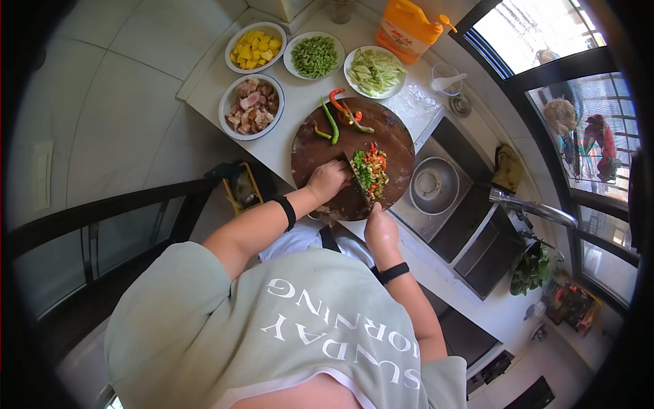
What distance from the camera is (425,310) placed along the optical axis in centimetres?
33.9

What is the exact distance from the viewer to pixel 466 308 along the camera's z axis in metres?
0.663

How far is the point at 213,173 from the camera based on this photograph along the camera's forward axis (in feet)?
2.773

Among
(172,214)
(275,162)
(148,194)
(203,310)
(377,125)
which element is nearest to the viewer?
(203,310)

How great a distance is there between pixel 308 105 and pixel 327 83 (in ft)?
0.289

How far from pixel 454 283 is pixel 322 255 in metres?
0.641

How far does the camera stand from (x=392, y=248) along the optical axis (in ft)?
1.424

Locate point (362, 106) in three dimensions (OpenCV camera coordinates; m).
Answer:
(0.097, -0.252, 0.514)

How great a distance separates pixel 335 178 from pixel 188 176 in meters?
0.730

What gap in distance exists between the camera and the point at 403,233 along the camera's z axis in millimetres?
625

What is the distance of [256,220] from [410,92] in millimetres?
551

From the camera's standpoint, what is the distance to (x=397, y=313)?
264mm

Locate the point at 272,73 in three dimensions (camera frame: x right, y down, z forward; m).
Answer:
(-0.162, -0.384, 0.534)

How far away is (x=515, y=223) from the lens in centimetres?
59.3

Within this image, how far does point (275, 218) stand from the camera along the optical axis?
41.0 cm

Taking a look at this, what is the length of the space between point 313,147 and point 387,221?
26.5 centimetres

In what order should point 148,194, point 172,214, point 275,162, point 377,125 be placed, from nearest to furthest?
1. point 377,125
2. point 275,162
3. point 148,194
4. point 172,214

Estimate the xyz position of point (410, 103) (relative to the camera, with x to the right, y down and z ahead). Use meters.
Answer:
(0.254, -0.290, 0.544)

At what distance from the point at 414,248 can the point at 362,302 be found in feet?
1.409

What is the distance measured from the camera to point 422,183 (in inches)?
30.95

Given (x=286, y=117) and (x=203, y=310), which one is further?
(x=286, y=117)

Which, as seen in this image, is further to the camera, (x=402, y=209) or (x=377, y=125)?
(x=402, y=209)

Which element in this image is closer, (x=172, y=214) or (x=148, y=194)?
(x=148, y=194)
